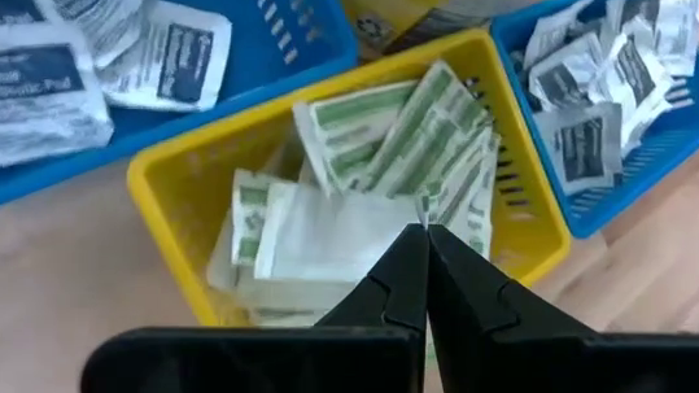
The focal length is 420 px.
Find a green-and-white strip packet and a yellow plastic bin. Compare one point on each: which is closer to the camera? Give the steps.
Green-and-white strip packet: pixel (442, 118), depth ≈ 18.9 cm
Yellow plastic bin: pixel (180, 174), depth ≈ 14.7 cm
Comparison: 14.7 < 18.9
Answer: yellow plastic bin
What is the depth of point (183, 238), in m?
0.14
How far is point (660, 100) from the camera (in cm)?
23.7
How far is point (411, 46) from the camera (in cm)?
19.0
